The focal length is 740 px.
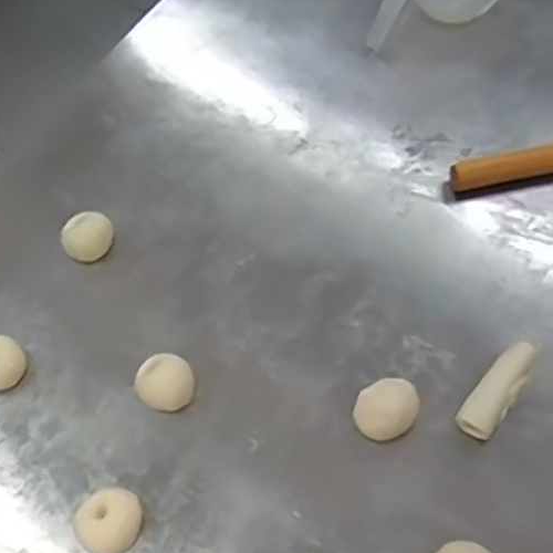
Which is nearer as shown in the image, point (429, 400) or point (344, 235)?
point (429, 400)

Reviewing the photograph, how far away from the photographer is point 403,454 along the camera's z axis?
0.607 metres

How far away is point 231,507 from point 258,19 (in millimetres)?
564

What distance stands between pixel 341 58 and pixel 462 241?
26.0cm

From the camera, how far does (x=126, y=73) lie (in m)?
0.910

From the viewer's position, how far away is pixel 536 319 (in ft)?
2.295

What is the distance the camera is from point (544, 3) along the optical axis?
0.825 m

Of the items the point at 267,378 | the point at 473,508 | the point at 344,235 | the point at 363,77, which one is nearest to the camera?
the point at 473,508

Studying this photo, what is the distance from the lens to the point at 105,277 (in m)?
0.708

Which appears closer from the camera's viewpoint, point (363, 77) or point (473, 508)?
point (473, 508)

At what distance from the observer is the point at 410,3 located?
0.836m

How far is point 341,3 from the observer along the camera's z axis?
0.842 metres

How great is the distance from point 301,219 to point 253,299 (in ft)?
0.332

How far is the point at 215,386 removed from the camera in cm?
63.8

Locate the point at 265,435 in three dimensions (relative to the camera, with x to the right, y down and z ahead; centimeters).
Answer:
(-0.9, 13.3, 61.6)

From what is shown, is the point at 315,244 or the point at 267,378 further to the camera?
the point at 315,244

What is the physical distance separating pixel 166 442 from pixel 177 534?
0.076 meters

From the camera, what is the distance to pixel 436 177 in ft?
2.448

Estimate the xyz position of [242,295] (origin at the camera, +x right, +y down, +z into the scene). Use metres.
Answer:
(-0.032, 0.018, 0.689)

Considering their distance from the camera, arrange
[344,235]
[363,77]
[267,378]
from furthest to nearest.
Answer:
[363,77], [344,235], [267,378]

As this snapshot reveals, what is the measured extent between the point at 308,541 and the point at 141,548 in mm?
134

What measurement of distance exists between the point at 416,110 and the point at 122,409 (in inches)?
17.51

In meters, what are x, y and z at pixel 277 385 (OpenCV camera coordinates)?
(0.000, 0.094, 0.640)
